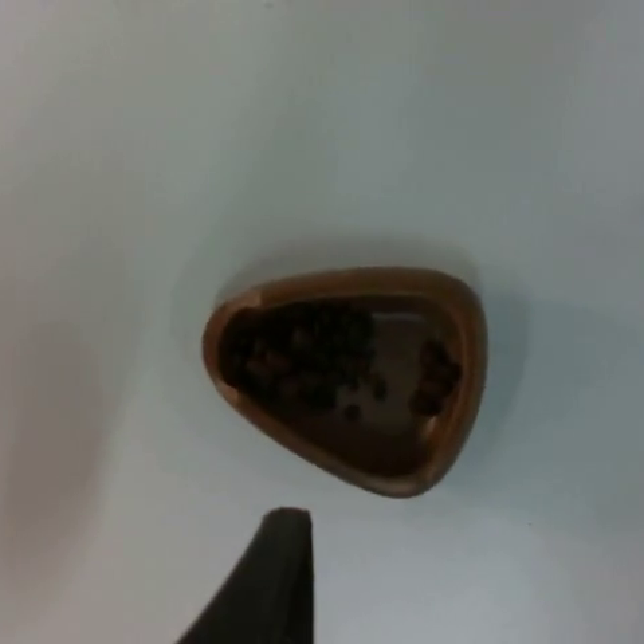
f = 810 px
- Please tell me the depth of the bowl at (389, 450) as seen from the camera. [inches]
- 11.0 inches
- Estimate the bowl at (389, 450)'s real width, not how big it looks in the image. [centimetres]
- 9.1 centimetres
